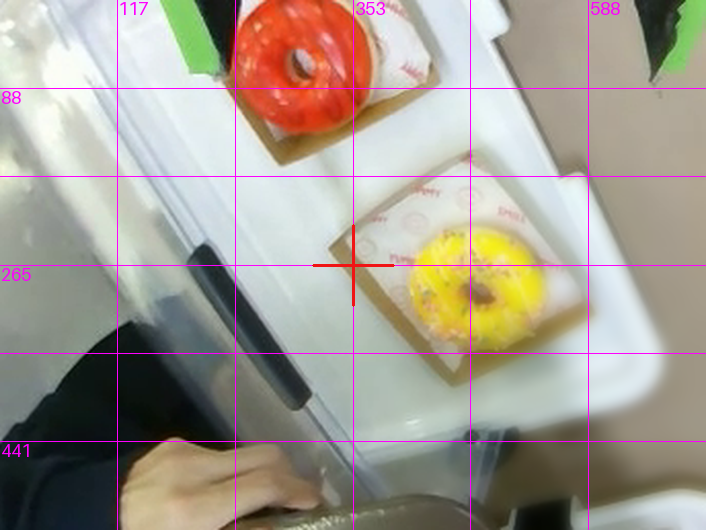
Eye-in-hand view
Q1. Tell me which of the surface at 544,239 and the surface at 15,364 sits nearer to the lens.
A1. the surface at 544,239

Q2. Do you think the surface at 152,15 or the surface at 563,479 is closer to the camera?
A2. the surface at 152,15

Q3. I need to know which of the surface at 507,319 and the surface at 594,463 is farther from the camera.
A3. the surface at 594,463

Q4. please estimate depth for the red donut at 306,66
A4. 462 mm

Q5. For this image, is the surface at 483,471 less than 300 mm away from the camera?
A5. no

